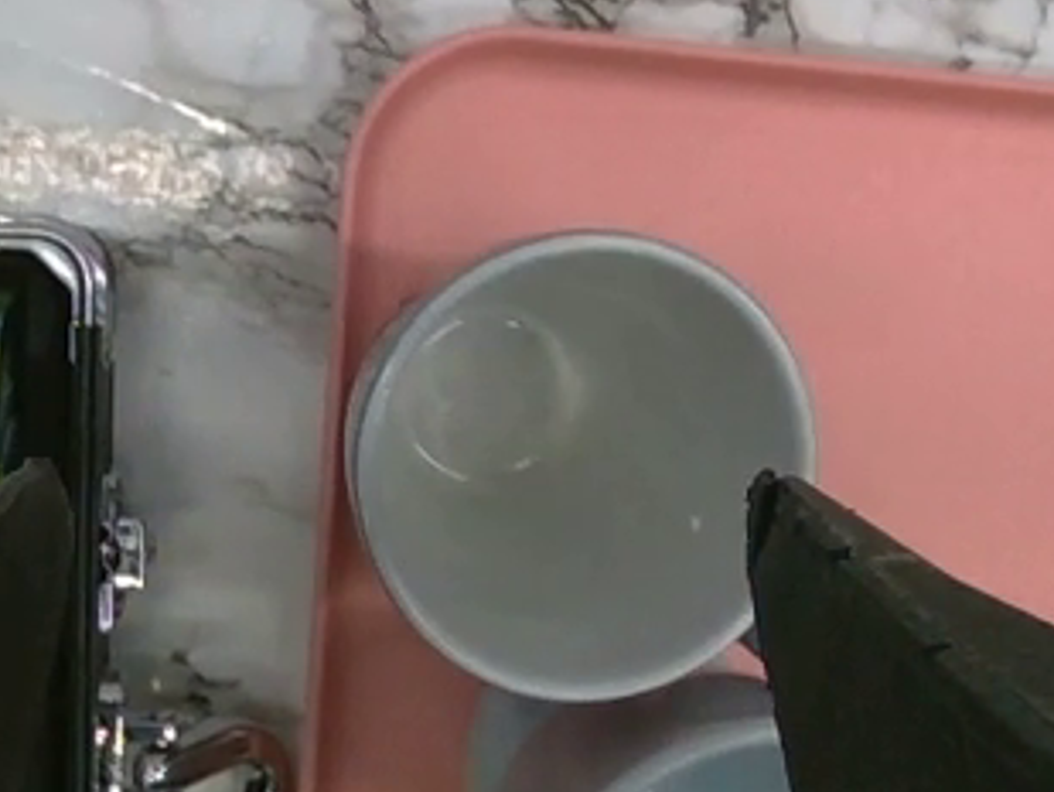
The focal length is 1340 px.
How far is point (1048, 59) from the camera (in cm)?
29.6
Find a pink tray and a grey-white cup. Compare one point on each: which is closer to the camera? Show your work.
Pink tray: pixel (1048, 295), depth ≈ 29.6 cm
Grey-white cup: pixel (564, 421), depth ≈ 26.7 cm
Comparison: 26.7 < 29.6
Closer to the camera: grey-white cup
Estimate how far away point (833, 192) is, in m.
0.288
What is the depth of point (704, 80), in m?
0.281
